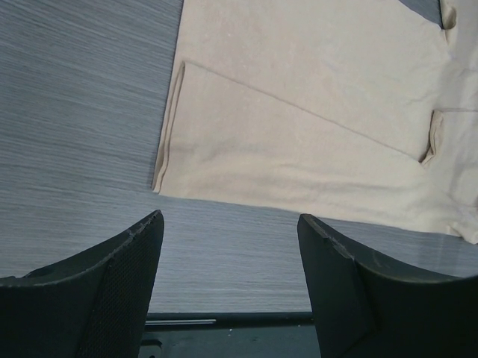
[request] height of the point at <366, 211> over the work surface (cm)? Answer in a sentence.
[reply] Relative to the work surface, the height of the point at <366, 211> is 0.0 cm.
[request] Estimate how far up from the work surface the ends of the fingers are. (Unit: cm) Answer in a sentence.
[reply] The tool tip's height over the work surface is 17.6 cm.
